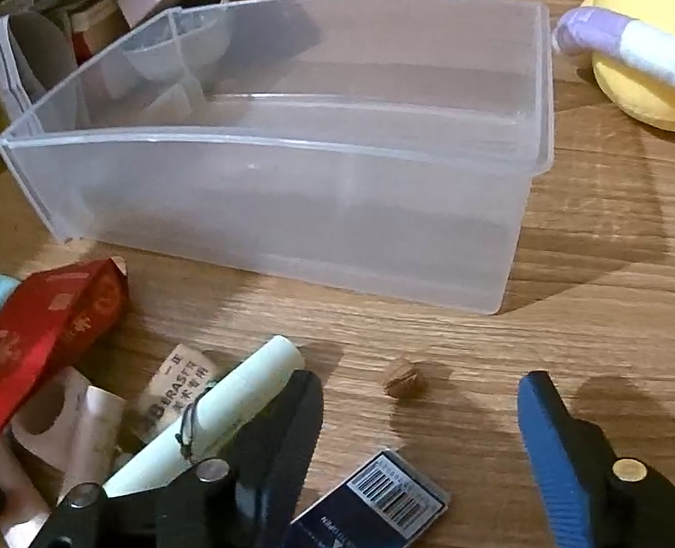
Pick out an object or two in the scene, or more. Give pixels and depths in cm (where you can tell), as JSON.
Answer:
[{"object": "dark blue staple box", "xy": [367, 525], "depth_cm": 11.2}, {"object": "pale green pen", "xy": [212, 415], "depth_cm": 13.4}, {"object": "clear plastic bin", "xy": [307, 149]}]

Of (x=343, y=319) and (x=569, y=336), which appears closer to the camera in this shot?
(x=569, y=336)

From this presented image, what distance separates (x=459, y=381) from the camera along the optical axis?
0.487 feet

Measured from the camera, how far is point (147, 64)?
0.889ft

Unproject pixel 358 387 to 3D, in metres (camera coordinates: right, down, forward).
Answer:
(0.006, 0.039, 0.154)

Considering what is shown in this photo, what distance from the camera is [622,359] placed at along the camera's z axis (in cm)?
13.9

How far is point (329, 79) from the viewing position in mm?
279

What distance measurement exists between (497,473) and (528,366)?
4.1 cm

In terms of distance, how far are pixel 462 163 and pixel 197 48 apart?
0.859ft

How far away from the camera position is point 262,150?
134 mm

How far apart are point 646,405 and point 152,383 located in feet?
0.58

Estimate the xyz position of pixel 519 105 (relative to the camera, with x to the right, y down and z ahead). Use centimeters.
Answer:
(10.5, -10.1, 24.2)

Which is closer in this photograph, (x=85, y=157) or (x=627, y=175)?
(x=85, y=157)

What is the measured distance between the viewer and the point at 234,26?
0.27 metres

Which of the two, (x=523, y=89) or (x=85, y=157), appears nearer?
(x=85, y=157)

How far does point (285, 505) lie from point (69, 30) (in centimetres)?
39.3

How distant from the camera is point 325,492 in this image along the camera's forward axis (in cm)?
13.2

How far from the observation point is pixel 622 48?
6.44 inches
